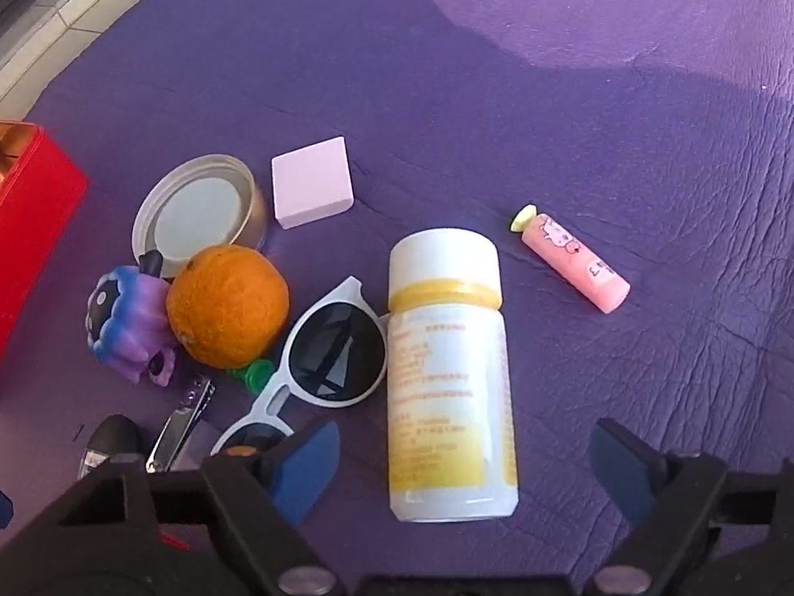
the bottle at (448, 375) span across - 4.3 centimetres
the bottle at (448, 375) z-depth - 17.9 centimetres
